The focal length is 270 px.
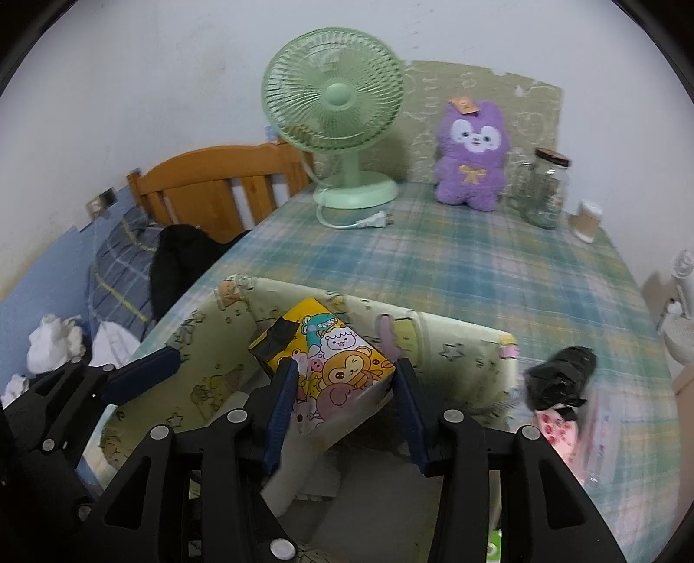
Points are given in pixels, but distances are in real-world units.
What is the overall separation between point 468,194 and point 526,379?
0.347 m

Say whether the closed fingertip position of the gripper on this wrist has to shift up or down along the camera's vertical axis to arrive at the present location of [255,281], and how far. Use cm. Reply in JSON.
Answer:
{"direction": "up", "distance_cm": 4.8}

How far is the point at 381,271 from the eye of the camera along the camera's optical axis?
326 mm

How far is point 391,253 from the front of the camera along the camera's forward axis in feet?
1.154

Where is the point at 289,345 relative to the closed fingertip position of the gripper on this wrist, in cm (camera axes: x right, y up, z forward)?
(-3.1, 1.2, 0.8)

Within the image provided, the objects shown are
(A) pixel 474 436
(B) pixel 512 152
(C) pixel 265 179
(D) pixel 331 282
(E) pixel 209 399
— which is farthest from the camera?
(C) pixel 265 179

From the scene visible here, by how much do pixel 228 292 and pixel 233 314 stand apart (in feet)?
0.057

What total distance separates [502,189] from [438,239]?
0.202 m

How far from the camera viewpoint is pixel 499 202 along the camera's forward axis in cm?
45.6

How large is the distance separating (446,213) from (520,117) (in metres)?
0.281

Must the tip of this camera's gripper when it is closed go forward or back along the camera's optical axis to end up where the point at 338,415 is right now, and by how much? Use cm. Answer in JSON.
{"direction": "back", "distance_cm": 2.2}

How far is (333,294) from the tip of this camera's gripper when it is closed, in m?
0.049

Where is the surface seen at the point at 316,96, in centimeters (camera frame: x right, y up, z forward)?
(-4.0, 28.4, 29.6)

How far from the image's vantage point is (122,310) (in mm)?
630

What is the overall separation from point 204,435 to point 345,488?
126 mm

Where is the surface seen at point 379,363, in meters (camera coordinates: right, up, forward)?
(0.015, -0.029, 0.115)

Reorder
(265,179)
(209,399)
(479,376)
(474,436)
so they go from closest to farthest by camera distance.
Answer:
(474,436) → (479,376) → (209,399) → (265,179)

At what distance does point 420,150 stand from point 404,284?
1.206 feet

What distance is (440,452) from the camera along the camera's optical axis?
66 millimetres

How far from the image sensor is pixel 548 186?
0.334 m

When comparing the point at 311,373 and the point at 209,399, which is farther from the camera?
the point at 209,399

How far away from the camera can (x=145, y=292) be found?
0.668 m

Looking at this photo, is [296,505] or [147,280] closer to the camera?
[296,505]

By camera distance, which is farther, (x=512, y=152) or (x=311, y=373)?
(x=512, y=152)

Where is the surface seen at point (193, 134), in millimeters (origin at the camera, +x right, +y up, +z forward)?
(-478, 520, 626)

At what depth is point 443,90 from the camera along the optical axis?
15.02 inches

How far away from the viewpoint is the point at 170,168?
2.398 ft
